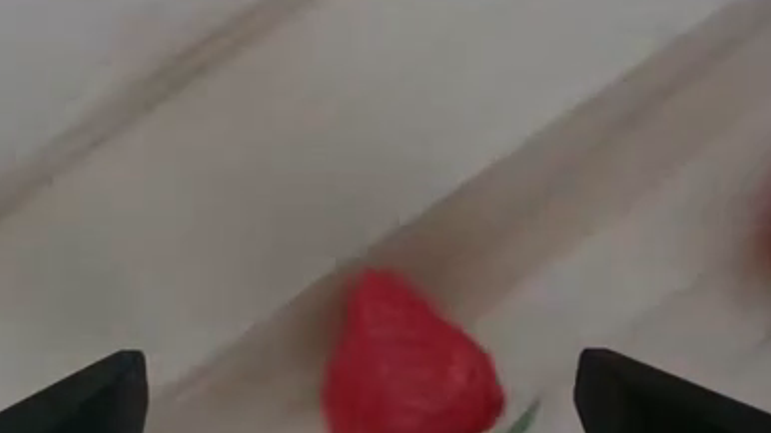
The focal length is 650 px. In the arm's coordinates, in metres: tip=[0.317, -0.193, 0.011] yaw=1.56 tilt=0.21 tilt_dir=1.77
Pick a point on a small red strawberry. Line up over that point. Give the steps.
Small red strawberry: pixel (408, 386)
Going straight down, the gripper lands at: (368, 383)
Error right in the picture ≈ 0.004 m
Error up in the picture ≈ 0.004 m
Picture right, in the arm's axes = (cos(yaw), sin(yaw)) = (cos(1.56), sin(1.56)) = (0.011, 1.000)
Picture up, in the arm's axes = (-sin(yaw), cos(yaw)) = (-1.000, 0.011)
Move = error right × picture right + error up × picture up = 0.004 × (0.011, 1.000) + 0.004 × (-1.000, 0.011) = (-0.004, 0.004) m
Target = tip + move = (0.317, -0.193) + (-0.004, 0.004) = (0.313, -0.189) m
Distance to move = √((-0.004)² + 0.004²) = 0.006 m
Lined up to begin with (within 0.02 m)? 0.006 < 0.02, so yes
